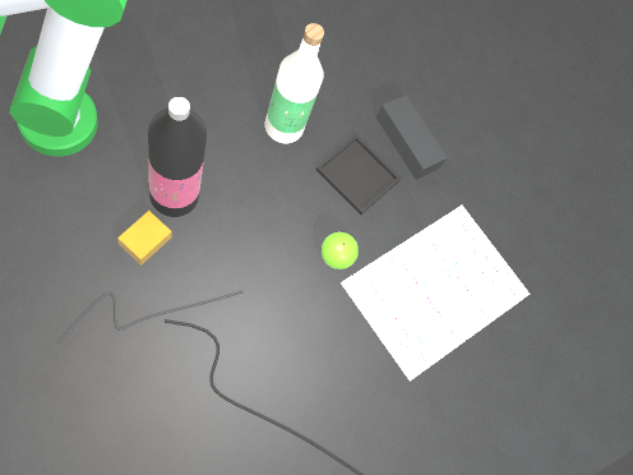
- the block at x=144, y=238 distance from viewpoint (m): 1.3
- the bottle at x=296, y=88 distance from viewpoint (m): 1.3
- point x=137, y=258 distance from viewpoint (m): 1.3
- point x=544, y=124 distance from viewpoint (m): 1.6
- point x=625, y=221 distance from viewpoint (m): 1.5
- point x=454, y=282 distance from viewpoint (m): 1.4
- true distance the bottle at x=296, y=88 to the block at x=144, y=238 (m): 0.4
